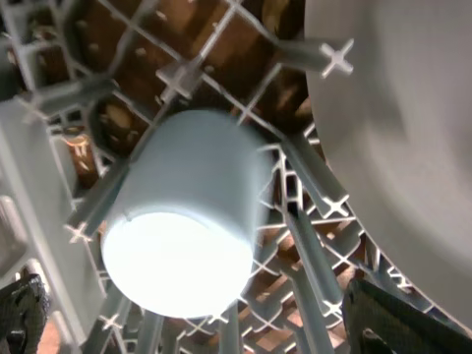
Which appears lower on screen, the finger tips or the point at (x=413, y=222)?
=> the finger tips
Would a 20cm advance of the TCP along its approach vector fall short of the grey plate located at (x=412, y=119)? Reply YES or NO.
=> NO
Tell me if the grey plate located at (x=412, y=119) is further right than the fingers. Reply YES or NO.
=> YES
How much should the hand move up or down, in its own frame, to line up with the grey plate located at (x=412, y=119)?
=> 2.6cm up
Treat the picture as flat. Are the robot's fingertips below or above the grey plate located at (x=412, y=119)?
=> below
